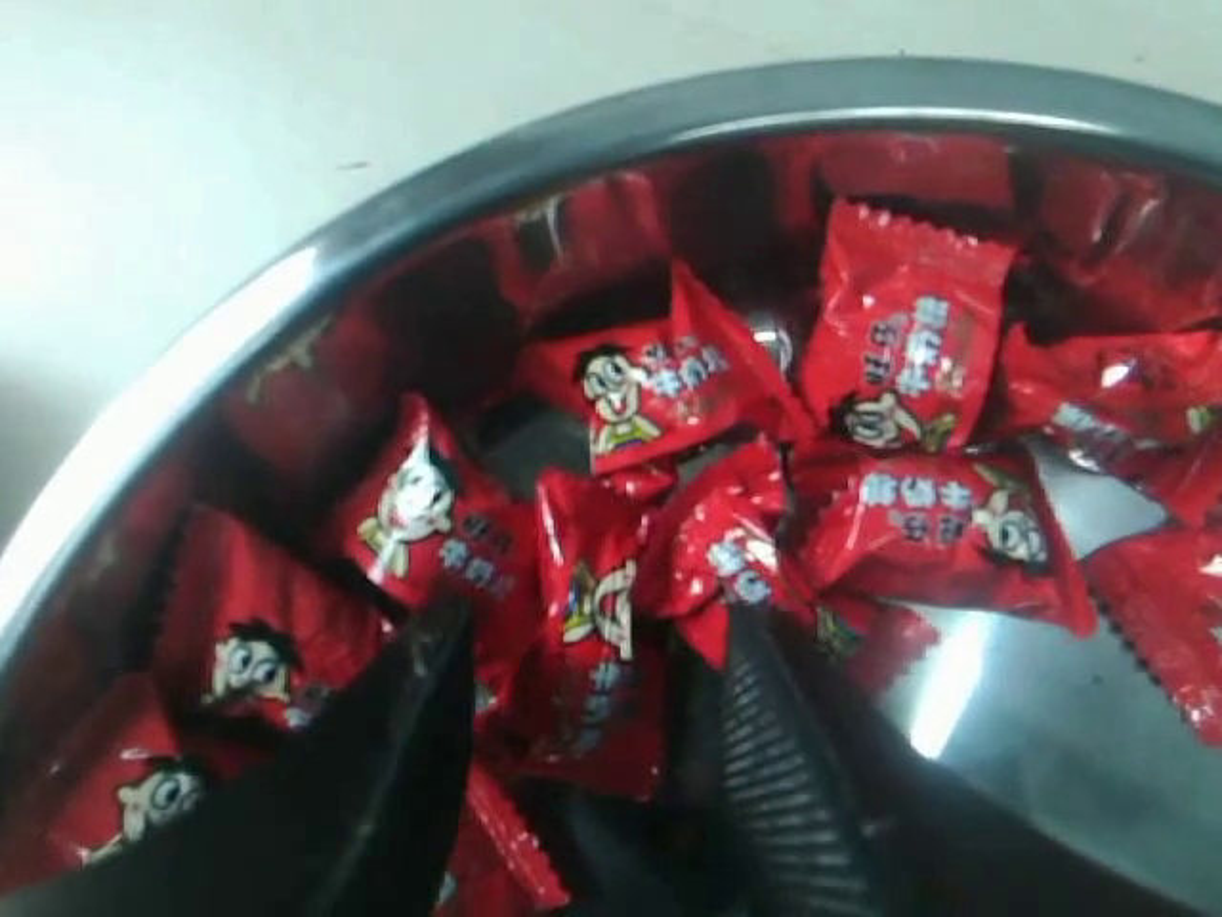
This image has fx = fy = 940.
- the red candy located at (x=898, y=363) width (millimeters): 22
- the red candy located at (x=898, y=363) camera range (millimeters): 125
